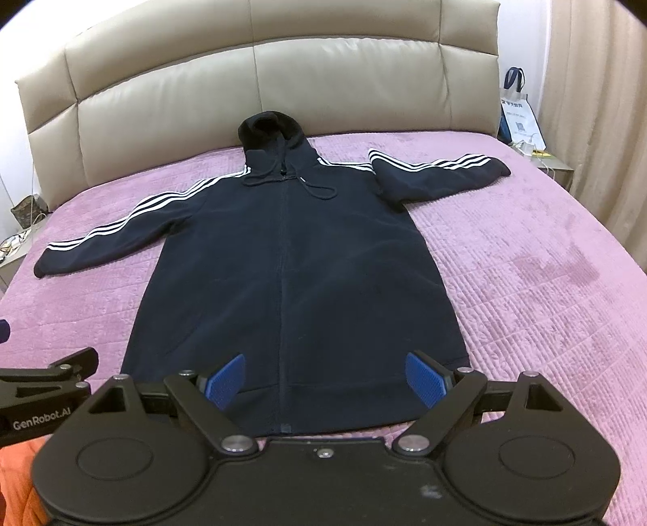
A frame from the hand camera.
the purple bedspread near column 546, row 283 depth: 40.6 centimetres.
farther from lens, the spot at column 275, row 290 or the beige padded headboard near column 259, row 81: The beige padded headboard near column 259, row 81.
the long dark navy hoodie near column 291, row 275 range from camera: 46.3 centimetres.
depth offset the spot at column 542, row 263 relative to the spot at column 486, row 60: -33.2 centimetres.
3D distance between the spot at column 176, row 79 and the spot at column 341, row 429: 101.4 centimetres.
